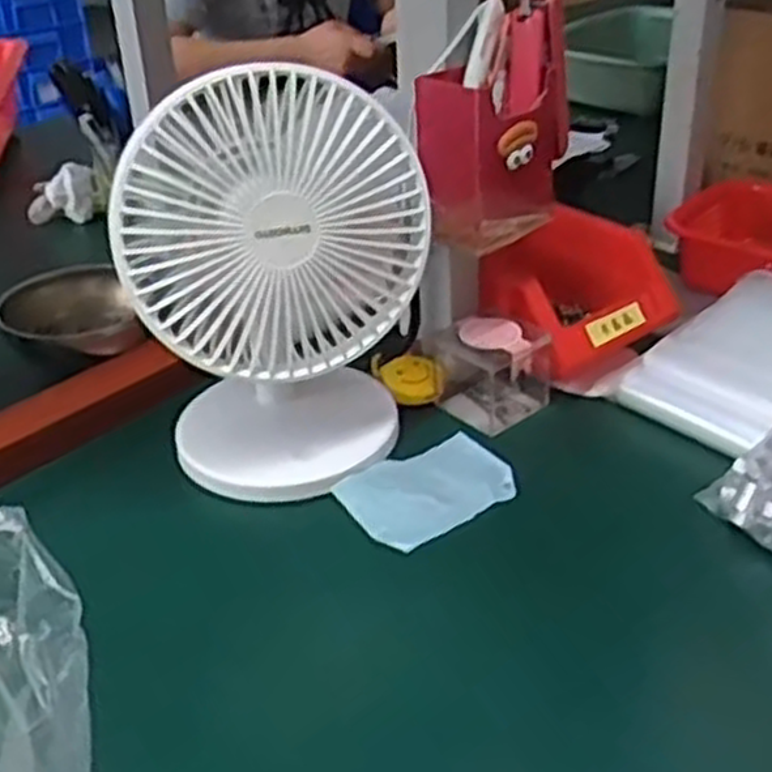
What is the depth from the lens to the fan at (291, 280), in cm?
56.2
